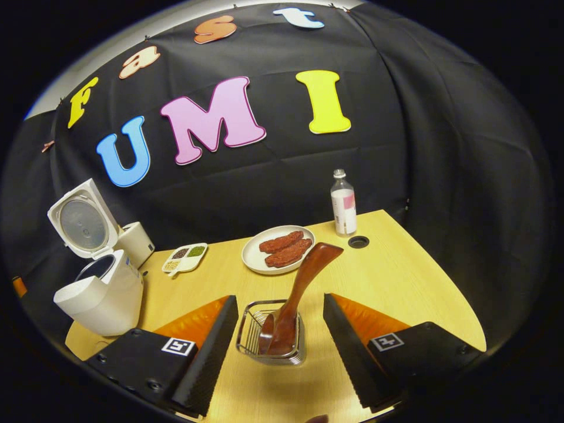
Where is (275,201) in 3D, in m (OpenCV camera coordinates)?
(-0.024, -0.042, 0.683)

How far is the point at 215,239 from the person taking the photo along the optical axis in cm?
74.4

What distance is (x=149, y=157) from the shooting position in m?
0.582

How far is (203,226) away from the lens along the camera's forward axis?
28.22 inches

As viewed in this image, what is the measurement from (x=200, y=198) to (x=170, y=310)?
0.472 meters

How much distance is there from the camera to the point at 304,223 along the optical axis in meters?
0.721

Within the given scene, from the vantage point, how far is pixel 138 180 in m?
0.610

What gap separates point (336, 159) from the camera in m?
0.624

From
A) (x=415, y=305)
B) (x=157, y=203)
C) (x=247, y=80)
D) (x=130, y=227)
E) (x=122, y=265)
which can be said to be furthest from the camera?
(x=157, y=203)

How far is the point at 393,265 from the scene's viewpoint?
318 mm

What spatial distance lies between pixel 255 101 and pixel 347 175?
441 millimetres

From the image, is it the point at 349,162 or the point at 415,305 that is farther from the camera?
the point at 349,162

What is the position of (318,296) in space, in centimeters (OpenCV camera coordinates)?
(6.7, 17.5, 30.8)

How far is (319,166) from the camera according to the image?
2.080ft

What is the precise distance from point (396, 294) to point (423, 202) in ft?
1.843

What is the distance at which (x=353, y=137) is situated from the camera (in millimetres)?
592

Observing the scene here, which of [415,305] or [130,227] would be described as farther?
[130,227]

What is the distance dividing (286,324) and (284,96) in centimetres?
68.6

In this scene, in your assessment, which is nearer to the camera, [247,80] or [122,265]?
[122,265]

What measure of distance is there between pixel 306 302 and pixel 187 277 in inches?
13.73

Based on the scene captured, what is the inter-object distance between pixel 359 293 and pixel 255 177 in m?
0.521

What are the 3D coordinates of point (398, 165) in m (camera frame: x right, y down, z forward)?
(0.470, -0.213, 0.632)

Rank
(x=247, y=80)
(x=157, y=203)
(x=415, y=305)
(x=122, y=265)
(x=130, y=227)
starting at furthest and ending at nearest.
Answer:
(x=157, y=203)
(x=130, y=227)
(x=247, y=80)
(x=122, y=265)
(x=415, y=305)
